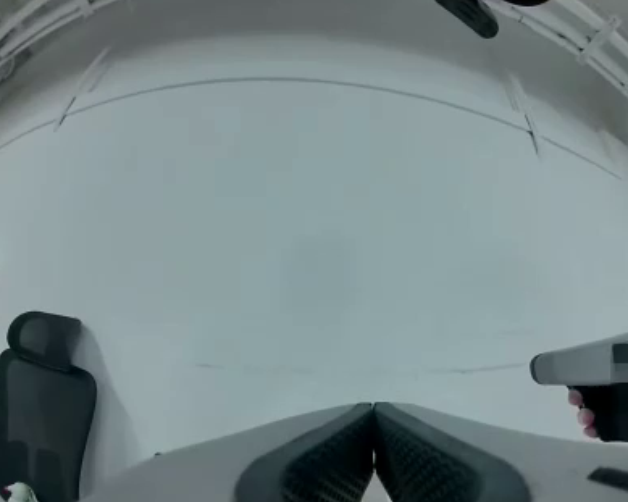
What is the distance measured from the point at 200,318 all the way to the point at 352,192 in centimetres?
58.1

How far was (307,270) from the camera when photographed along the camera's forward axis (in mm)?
690

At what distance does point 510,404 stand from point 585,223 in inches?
36.84

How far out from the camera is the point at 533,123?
88.8 centimetres

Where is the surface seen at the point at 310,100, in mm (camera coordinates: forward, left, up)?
(903, 32, 582)

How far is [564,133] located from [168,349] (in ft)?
6.842

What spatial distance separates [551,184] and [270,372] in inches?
53.13

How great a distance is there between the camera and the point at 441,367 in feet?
1.894

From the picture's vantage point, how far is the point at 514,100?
966 millimetres

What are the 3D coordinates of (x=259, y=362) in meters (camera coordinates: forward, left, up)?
(0.616, 0.155, -0.291)

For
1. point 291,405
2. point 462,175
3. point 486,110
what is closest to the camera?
point 291,405

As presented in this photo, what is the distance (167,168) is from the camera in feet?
2.725

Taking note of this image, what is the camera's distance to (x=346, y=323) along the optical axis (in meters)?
0.637

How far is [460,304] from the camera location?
2.078 ft

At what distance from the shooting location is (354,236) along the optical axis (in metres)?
0.716

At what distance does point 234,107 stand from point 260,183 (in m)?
0.389

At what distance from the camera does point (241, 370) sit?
0.611 m

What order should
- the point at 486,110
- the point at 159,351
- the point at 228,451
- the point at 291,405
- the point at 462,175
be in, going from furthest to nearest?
the point at 486,110 > the point at 462,175 > the point at 159,351 > the point at 291,405 > the point at 228,451

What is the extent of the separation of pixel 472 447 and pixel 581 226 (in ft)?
4.400

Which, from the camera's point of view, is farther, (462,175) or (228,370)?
(462,175)

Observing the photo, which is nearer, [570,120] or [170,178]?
[170,178]

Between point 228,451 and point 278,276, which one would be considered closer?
point 228,451

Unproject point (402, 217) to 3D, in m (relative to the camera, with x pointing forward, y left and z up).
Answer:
(0.731, -0.273, 0.112)
